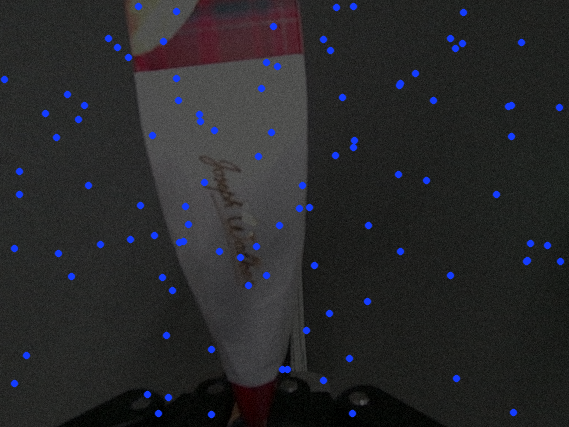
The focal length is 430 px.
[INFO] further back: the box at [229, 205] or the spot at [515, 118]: the spot at [515, 118]
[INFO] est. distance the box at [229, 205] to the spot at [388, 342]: 29.6 cm
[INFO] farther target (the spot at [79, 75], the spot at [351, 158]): the spot at [351, 158]
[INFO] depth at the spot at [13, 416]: 27.6 cm
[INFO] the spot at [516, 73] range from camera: 37.3 cm
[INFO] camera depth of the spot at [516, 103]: 37.6 cm
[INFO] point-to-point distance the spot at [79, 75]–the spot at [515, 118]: 35.1 cm
